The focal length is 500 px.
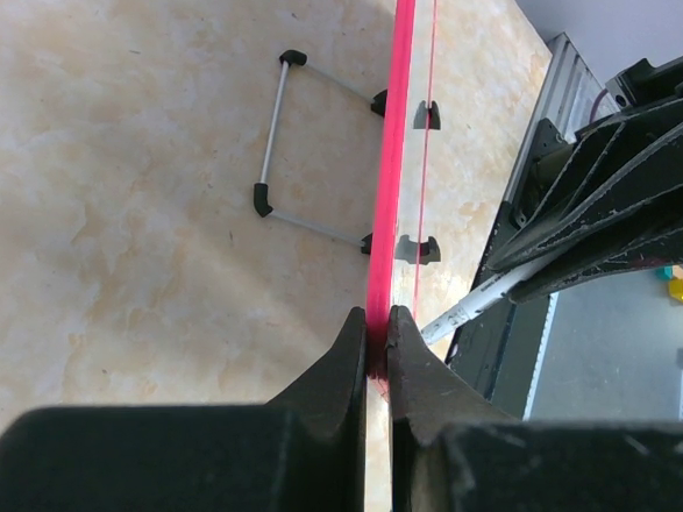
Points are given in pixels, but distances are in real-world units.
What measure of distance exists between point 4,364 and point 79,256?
70 mm

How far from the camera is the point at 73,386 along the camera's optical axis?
0.977 ft

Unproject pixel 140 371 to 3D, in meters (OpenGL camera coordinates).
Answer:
(-0.124, -0.071, -0.320)

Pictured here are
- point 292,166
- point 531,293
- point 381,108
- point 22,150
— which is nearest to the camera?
point 531,293

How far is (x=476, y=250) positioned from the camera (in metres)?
0.538

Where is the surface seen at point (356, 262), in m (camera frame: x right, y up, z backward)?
(0.014, -0.006, -0.444)

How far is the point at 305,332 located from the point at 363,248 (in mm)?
94

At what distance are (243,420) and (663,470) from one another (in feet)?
0.089

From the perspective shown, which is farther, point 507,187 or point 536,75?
point 536,75

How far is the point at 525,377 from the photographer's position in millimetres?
533

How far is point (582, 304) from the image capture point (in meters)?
0.635

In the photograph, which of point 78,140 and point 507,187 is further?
point 507,187

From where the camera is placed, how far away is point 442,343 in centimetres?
47.8

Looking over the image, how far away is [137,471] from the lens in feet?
0.107

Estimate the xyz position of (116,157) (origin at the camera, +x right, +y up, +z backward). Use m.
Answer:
(-0.146, 0.064, -0.339)

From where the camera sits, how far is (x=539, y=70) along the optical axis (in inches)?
28.14

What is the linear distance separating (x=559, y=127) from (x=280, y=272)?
0.522m

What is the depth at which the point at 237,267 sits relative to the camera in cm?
37.3

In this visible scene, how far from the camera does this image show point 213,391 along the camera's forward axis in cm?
34.3

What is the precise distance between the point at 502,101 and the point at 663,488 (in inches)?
26.47

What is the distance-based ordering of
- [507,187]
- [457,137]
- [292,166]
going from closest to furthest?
[292,166] → [457,137] → [507,187]

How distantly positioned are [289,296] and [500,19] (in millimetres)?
532

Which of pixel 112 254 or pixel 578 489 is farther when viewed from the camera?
pixel 112 254
